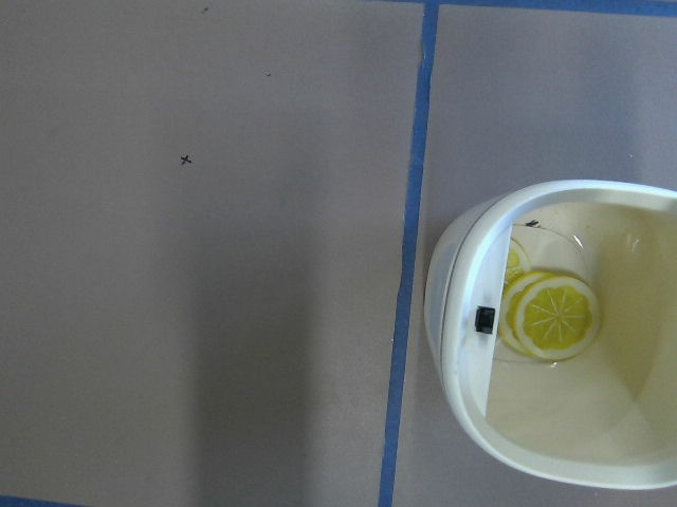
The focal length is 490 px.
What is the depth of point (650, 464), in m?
0.221
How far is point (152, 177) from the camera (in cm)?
35.6
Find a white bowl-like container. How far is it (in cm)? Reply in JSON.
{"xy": [588, 419], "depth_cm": 28.6}
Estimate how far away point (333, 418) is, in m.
0.358
